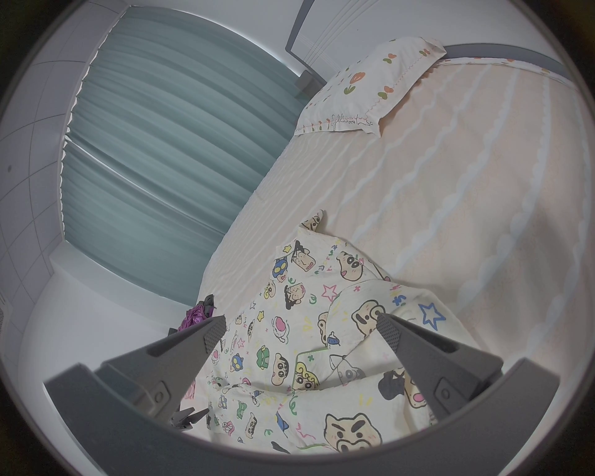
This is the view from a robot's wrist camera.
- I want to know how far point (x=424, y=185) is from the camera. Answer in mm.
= 168
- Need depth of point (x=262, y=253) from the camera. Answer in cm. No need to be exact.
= 48
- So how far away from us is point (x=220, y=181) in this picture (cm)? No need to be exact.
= 135
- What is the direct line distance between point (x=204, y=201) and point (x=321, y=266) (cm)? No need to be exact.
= 157
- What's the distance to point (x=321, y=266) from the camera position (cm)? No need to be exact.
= 24
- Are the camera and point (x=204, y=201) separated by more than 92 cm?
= Yes.
